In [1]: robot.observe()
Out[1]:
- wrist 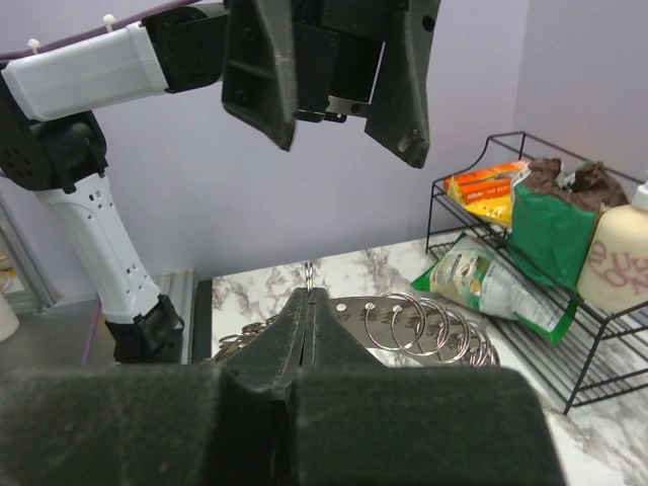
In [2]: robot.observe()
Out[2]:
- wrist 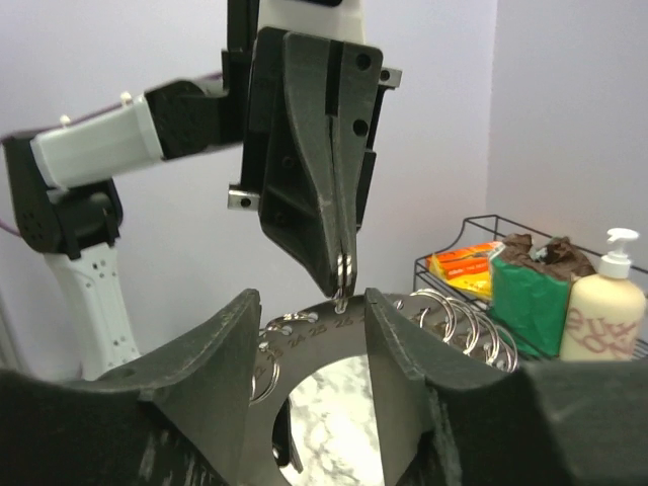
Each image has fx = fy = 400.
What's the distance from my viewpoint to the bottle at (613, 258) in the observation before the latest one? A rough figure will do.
Depth: 462 mm.
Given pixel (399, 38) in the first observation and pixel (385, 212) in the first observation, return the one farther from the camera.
Pixel (385, 212) in the first observation is deeper.
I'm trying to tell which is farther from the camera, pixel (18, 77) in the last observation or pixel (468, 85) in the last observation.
Pixel (468, 85) in the last observation is the farther one.
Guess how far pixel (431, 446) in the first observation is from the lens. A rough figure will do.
30 mm, roughly.
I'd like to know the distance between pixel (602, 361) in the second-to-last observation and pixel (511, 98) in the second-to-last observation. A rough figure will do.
They're about 552 mm apart.
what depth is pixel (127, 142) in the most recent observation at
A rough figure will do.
It's 354 mm away.
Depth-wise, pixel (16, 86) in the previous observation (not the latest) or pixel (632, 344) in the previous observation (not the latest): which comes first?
Pixel (16, 86) in the previous observation (not the latest) is closer.
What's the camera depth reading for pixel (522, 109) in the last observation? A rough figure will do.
It's about 796 mm away.
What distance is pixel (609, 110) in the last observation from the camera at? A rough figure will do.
It's 622 mm away.
